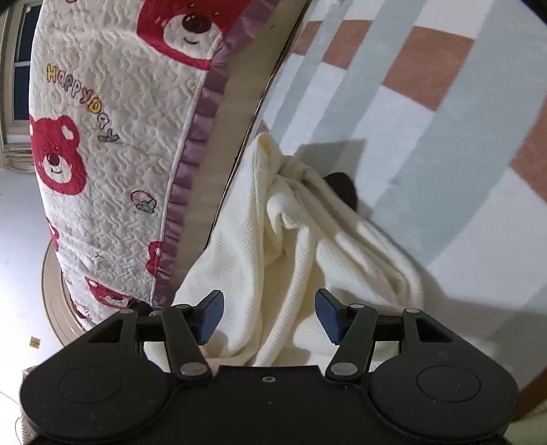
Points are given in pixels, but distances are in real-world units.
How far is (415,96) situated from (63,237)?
92.9 centimetres

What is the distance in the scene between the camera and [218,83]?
1.383 feet

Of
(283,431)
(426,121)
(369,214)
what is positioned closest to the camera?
(283,431)

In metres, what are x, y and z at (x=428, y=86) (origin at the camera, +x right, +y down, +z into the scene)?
(0.111, -0.105, 0.128)

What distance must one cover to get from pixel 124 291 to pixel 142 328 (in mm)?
865

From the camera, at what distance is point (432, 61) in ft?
0.40

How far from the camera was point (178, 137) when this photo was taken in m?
0.49

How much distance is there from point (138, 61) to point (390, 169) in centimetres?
47.9

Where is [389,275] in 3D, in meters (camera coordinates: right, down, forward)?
(0.071, 0.021, 0.137)

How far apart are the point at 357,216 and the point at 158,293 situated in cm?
82.8

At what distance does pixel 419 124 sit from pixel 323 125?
5.00 inches

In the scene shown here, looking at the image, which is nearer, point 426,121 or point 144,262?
point 426,121

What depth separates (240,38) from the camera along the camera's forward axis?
1.085ft

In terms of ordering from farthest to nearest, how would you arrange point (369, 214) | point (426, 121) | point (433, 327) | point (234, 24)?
point (234, 24)
point (369, 214)
point (426, 121)
point (433, 327)

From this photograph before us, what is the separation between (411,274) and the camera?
0.435 feet

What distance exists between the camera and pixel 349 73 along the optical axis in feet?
0.70

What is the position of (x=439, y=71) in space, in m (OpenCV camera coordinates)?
(0.117, -0.115, 0.117)

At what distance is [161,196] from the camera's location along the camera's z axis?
587 millimetres

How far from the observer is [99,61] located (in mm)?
328

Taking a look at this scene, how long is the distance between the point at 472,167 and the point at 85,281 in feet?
3.57

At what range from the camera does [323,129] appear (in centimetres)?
25.0

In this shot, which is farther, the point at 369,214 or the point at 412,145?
the point at 369,214

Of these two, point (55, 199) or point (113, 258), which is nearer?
point (55, 199)
